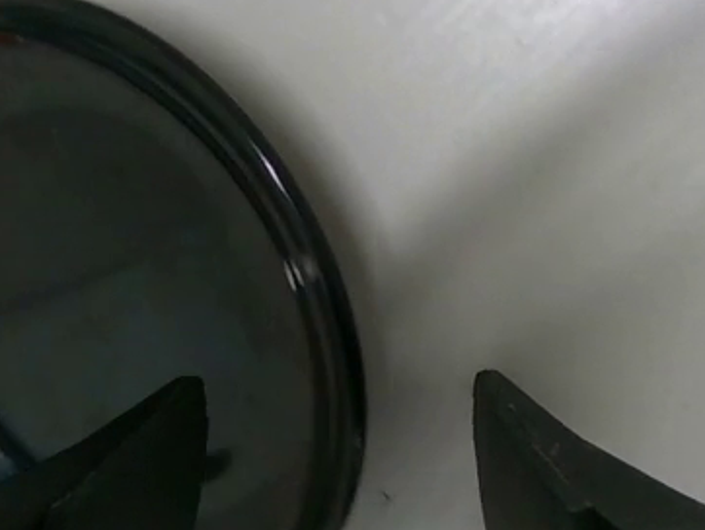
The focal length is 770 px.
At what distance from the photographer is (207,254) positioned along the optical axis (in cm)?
15.9

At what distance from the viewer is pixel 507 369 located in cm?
14.7

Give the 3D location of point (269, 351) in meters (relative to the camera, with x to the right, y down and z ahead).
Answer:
(-0.017, 0.018, 0.159)

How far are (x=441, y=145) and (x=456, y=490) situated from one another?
0.073m

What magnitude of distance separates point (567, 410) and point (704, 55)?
67 millimetres

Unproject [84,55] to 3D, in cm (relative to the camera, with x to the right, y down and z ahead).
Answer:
(-5.0, -3.9, 14.7)

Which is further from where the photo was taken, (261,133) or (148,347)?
(148,347)

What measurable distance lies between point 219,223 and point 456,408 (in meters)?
0.061

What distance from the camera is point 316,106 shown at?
5.75 inches

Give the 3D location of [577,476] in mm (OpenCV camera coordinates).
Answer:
(27, 25, 90)

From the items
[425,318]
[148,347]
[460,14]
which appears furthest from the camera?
[148,347]

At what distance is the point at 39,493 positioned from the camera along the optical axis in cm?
8.8

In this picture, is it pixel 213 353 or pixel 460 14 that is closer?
pixel 460 14

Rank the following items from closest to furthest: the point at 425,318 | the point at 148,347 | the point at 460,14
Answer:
the point at 460,14
the point at 425,318
the point at 148,347

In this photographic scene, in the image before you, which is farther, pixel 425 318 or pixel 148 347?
pixel 148 347

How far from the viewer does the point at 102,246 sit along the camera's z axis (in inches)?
6.71

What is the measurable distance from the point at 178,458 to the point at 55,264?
0.072 m

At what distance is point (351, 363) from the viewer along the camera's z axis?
0.150m

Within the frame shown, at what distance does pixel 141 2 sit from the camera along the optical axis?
155 mm

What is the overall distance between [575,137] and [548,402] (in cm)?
5.1

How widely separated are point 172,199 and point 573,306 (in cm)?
8.2

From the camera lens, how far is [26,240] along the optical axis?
0.179 metres

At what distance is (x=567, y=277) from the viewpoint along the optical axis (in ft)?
0.450
